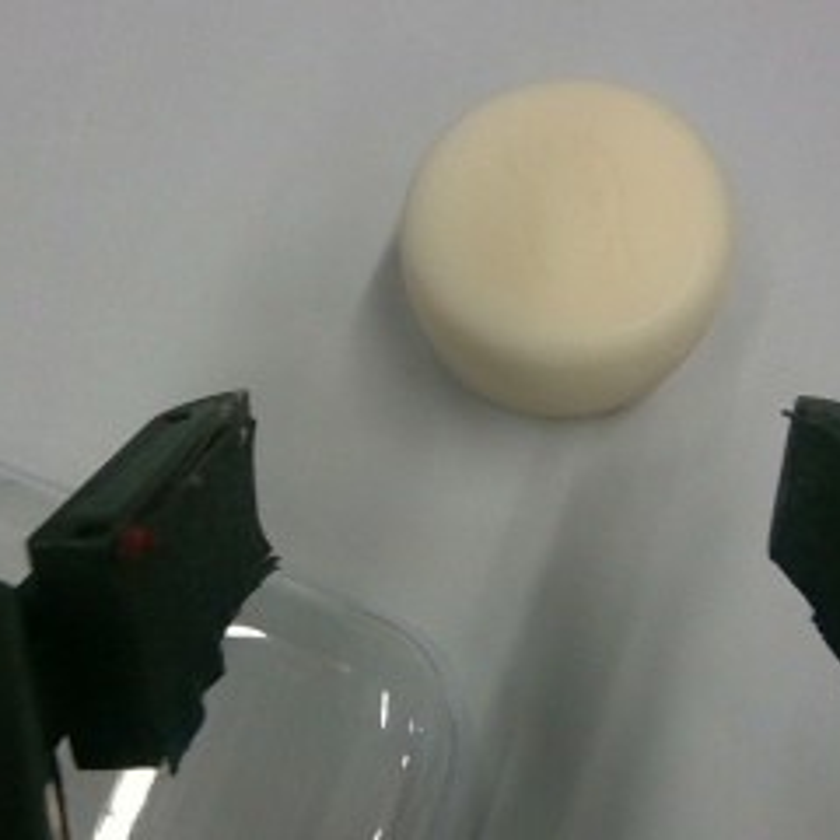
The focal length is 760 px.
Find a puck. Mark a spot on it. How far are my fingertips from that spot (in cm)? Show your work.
Where the fingertips would meet: pixel (513, 470), depth ≈ 11.4 cm
Puck: pixel (565, 246), depth ≈ 14.3 cm
Ahead = object depth − fingertip depth = 14.3 − 11.4 = 2.9 cm
Right of the fingertips ≈ 1.2 cm
Down from the fingertips ≈ -4.0 cm
Straight-line distance = √(ahead² + right² + down²) = √(2.9² + 1.2² + (-4.0)²) = 5.1 cm
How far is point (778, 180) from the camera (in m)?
0.181
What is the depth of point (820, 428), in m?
0.086
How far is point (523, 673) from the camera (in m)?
0.157
